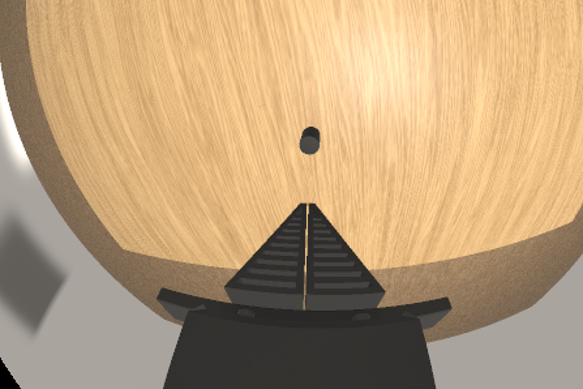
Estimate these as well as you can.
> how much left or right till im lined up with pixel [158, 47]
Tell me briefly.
Approximately 15.9 centimeters left.
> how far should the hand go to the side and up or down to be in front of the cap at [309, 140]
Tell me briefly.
Approximately 0.0 centimeters right and 0.8 centimeters up.
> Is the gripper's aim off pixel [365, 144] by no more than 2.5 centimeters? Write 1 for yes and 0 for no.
0
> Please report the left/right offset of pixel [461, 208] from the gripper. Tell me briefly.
20.6 centimeters right or so.
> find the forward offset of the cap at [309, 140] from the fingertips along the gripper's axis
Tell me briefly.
9.0 centimeters more.
